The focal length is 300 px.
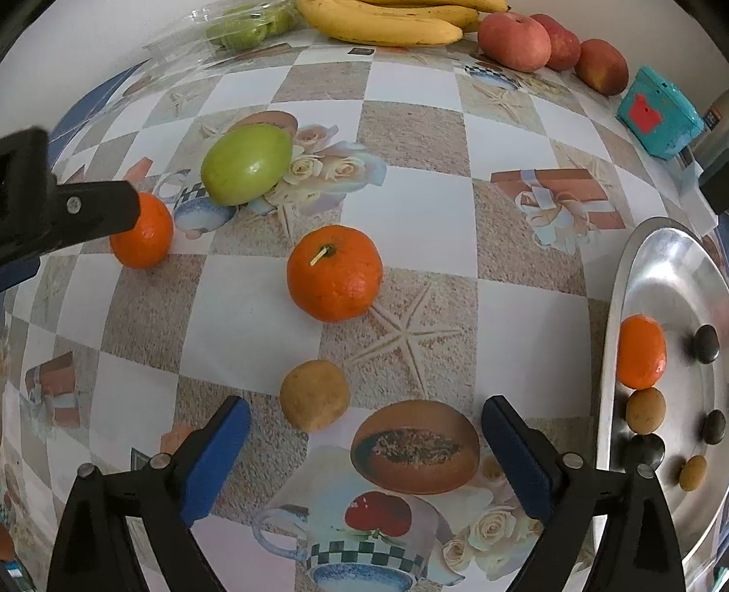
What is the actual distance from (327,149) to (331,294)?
102 mm

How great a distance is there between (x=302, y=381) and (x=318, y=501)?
0.054 m

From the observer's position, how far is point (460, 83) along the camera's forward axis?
18.2cm

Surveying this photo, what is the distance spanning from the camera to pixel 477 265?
0.435 ft

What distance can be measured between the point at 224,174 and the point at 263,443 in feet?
0.394

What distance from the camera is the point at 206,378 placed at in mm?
116

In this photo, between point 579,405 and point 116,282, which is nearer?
point 579,405

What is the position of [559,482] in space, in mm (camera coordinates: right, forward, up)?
(53, 55, -49)

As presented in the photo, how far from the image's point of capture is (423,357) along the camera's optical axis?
119 mm

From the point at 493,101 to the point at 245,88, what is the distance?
0.638 feet

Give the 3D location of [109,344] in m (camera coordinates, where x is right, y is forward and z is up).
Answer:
(-0.146, 0.122, -0.025)

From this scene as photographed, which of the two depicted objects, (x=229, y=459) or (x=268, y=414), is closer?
(x=229, y=459)

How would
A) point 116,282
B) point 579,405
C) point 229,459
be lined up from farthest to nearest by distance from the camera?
point 116,282
point 579,405
point 229,459

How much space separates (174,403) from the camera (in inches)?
4.41

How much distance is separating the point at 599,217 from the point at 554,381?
0.115 metres

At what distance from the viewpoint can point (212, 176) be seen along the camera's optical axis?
0.389 ft

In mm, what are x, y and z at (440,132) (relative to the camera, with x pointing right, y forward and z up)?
(47, 161, 102)

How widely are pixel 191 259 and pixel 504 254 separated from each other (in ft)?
0.524

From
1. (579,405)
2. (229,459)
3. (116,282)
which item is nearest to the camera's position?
(229,459)

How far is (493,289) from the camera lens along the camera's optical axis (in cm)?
12.8

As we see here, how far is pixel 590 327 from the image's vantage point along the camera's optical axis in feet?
0.398

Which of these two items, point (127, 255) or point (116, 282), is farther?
point (116, 282)

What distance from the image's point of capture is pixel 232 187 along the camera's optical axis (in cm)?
12.2
